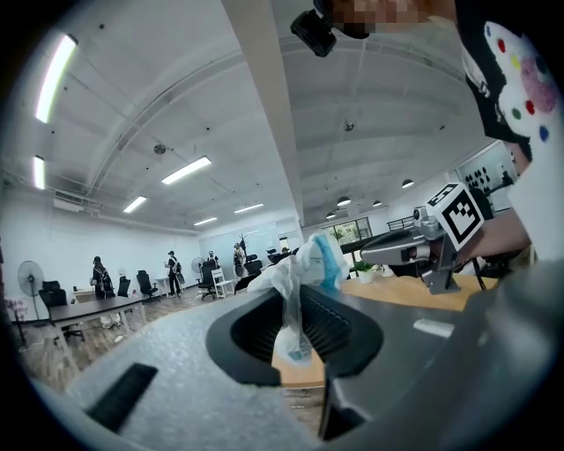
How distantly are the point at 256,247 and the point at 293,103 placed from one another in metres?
5.41

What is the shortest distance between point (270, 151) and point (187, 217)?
513.7 centimetres

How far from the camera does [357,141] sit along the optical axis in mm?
3572

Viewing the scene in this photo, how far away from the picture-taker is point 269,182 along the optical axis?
521.5 cm

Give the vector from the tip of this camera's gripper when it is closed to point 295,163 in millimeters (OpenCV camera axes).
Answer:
(124, -881, 1658)

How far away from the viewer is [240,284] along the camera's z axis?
73.10 inches

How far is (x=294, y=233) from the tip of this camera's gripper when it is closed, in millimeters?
6158

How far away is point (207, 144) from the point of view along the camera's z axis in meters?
2.60

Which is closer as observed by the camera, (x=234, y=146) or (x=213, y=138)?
(x=213, y=138)

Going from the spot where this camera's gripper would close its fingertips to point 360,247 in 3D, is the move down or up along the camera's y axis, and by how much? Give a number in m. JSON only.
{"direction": "down", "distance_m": 0.186}

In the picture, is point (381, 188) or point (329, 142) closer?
point (329, 142)

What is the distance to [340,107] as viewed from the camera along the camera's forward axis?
7.545 ft

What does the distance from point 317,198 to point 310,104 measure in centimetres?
508.7

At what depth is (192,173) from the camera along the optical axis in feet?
11.06

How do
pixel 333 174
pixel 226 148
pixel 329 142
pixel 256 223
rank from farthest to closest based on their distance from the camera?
pixel 256 223
pixel 333 174
pixel 329 142
pixel 226 148

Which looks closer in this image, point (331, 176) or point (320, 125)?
point (320, 125)

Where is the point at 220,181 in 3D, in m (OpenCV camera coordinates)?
(-2.281, -1.416, 4.259)

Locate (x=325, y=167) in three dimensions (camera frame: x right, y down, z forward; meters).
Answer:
(1.517, -2.108, 4.804)

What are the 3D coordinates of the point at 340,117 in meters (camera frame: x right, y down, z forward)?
(1.329, -2.571, 2.622)

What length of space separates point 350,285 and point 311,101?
3171mm

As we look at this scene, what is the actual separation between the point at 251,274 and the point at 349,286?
3037 mm

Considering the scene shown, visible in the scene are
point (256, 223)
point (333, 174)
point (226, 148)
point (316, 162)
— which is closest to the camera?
point (226, 148)

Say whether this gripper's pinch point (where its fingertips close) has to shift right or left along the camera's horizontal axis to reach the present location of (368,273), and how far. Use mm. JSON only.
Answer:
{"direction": "right", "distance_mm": 548}

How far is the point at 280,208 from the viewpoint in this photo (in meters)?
6.34

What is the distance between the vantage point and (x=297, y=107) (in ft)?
7.24

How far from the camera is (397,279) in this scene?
0.67 m

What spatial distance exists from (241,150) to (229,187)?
1988mm
